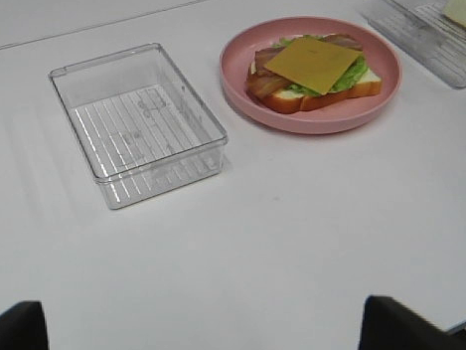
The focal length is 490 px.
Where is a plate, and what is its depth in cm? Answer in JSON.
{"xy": [350, 113], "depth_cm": 54.9}
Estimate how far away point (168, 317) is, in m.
0.398
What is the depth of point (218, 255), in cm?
43.7
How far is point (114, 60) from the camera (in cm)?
56.6
